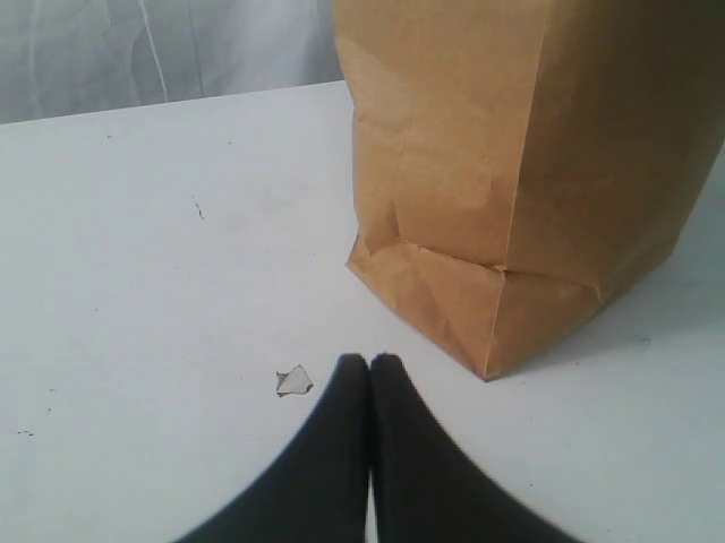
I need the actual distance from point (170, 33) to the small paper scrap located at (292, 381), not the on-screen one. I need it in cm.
~52.1 centimetres
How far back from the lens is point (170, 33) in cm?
It's about 67.1 centimetres away.
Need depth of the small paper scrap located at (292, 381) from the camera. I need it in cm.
Looks like 31.4 centimetres.
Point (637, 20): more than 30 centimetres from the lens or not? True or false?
False.
